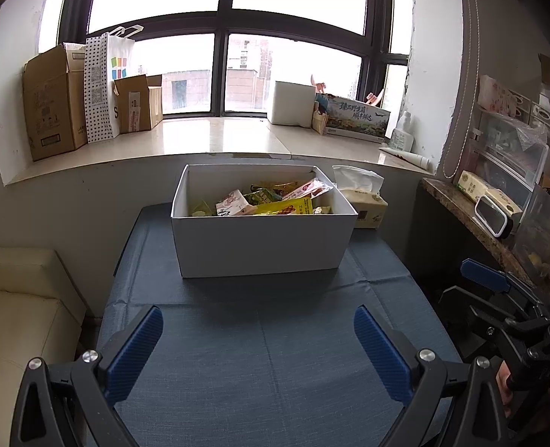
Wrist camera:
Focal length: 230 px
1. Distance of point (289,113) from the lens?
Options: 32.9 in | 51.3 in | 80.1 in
32.9 in
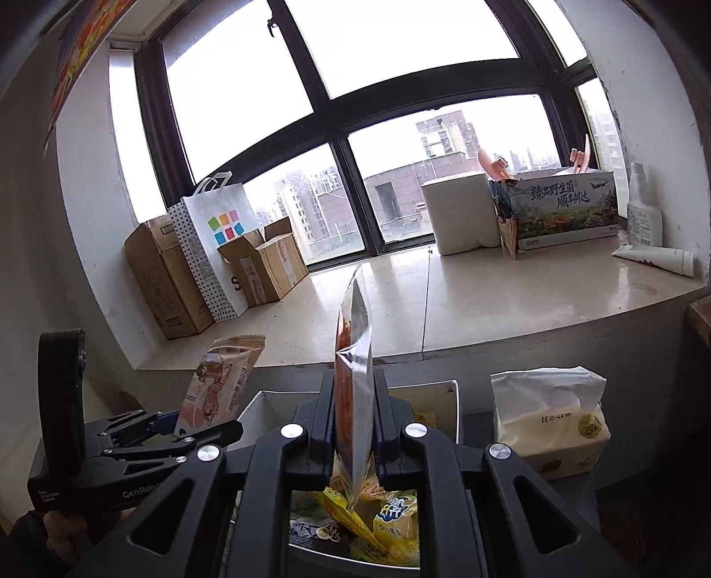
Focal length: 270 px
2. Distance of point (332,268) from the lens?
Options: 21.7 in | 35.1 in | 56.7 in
35.1 in
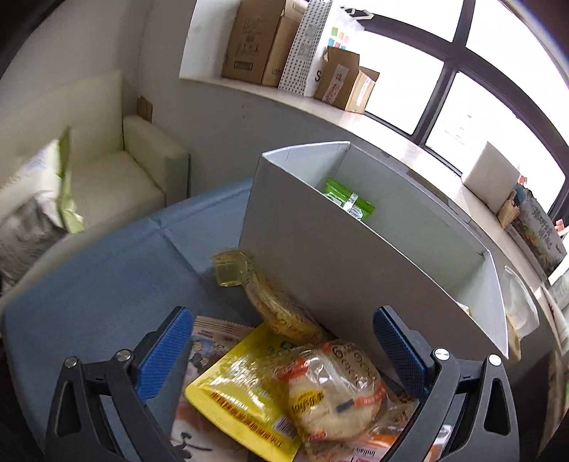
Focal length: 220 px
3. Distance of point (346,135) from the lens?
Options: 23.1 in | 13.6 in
13.6 in
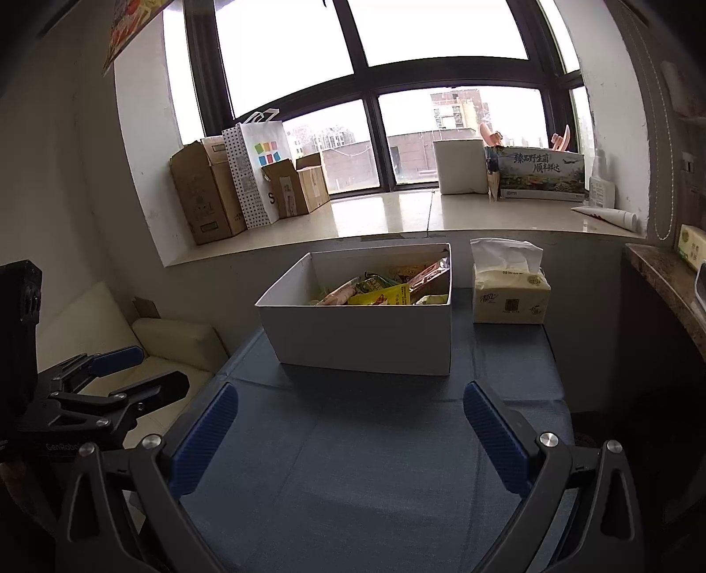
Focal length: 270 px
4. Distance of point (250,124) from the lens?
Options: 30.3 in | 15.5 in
30.3 in
